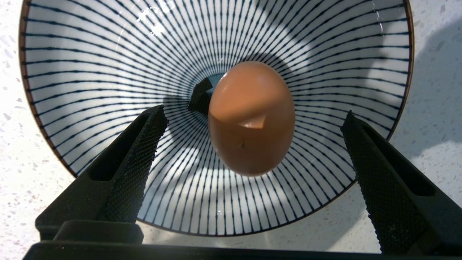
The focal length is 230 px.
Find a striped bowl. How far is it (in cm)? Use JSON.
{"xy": [108, 54], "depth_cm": 12.0}
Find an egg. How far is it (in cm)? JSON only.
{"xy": [251, 118], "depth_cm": 10.9}
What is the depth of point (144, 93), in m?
0.13
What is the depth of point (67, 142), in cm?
12.4
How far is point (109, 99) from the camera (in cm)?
13.1
